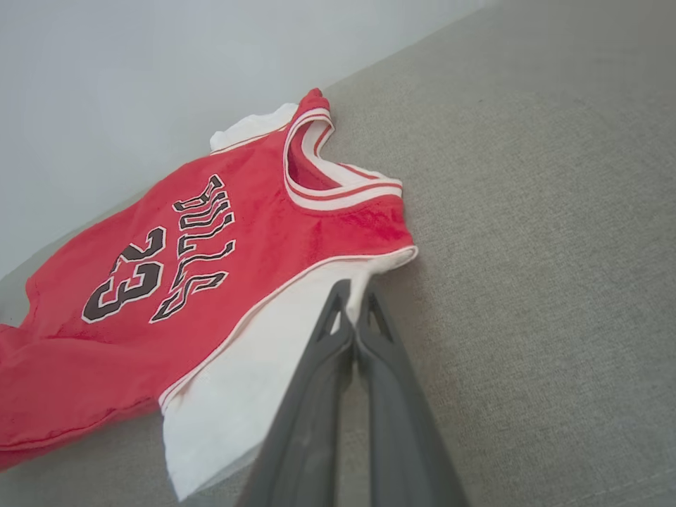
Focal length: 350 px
Depth comparison between the point at 608,419 and the garment located at 213,239: which is farther? -> the garment located at 213,239
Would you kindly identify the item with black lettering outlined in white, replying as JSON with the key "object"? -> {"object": "sports jersey"}
What's the range from the camera to the point at 129,351? -> about 238 millimetres
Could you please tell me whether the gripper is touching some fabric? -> Yes, the gripper's tips are holding a bit of white fabric.
So how far away from us is the point at 39,127 in this picture? -> about 593 millimetres
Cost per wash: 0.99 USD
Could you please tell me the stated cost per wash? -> 0.99 USD
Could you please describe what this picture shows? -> A dark two-fingered gripper is holding the edge of a red and white sleeveless sports jersey that lies on a grey surface.
